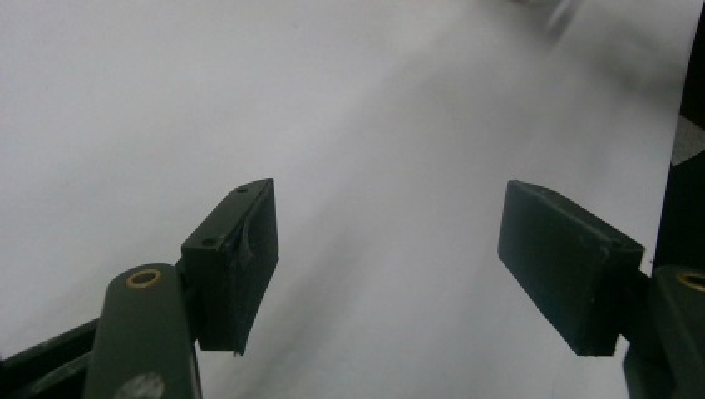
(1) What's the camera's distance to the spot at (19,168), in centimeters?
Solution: About 14.9 cm
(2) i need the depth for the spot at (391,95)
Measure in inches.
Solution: About 8.5 in
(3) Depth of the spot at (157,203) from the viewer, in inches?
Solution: About 6.1 in
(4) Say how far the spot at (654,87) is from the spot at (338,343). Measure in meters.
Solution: About 0.314 m
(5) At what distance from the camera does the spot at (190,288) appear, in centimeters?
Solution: About 7.0 cm
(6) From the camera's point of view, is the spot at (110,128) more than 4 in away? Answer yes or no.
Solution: Yes
